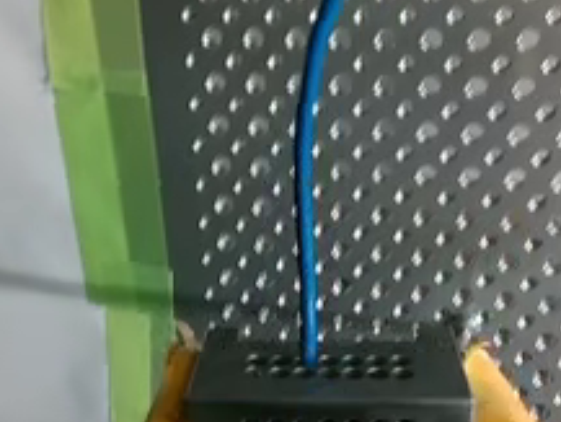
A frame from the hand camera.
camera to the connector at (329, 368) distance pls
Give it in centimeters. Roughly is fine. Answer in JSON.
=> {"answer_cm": 11}
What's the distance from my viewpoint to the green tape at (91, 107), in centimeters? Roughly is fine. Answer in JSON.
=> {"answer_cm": 39}
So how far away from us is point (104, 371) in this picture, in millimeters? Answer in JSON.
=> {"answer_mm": 447}
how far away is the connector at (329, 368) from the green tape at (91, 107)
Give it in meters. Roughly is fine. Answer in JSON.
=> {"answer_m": 0.31}
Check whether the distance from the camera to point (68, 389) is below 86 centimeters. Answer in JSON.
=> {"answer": true}
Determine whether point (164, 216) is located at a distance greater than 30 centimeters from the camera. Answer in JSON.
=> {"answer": true}
